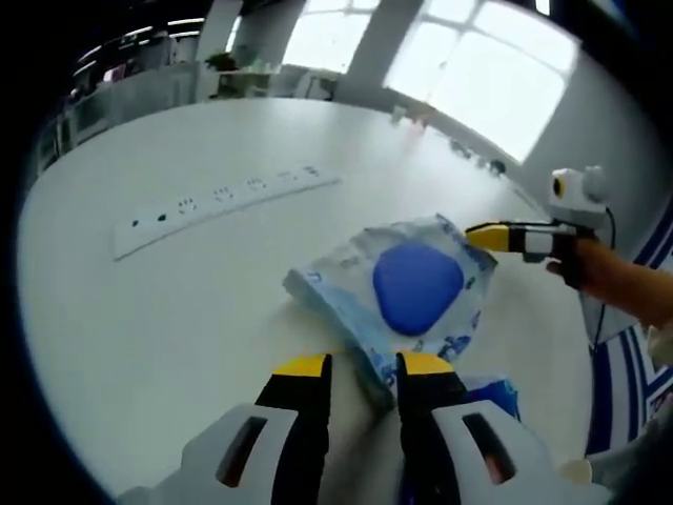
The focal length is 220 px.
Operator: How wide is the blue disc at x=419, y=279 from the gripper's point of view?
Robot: Around 2.8 in.
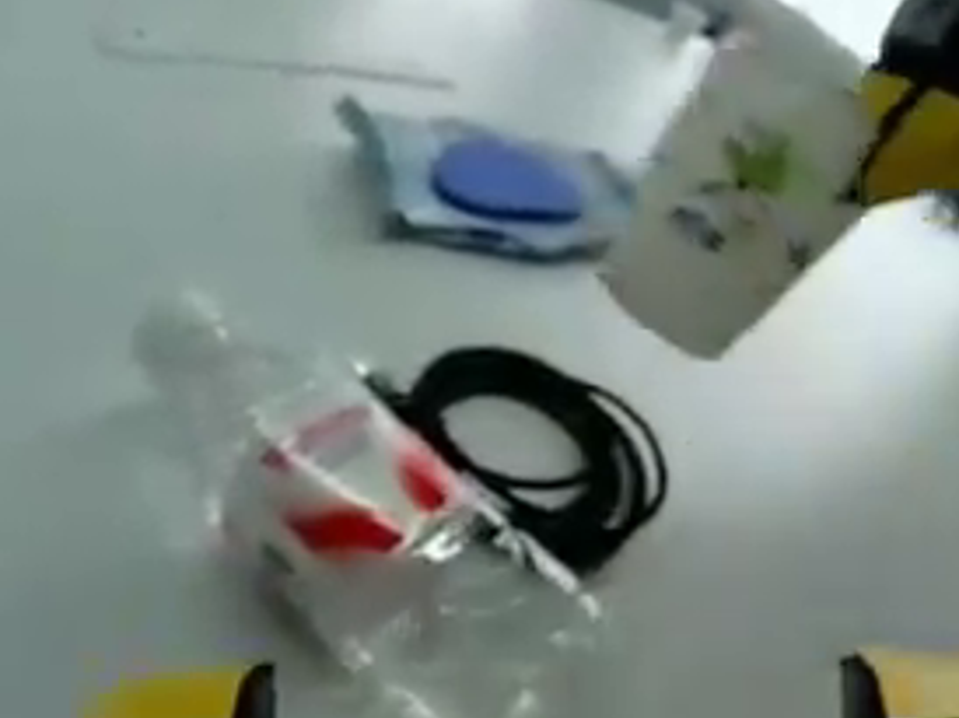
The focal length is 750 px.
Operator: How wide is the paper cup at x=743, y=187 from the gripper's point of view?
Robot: Around 2.2 in.
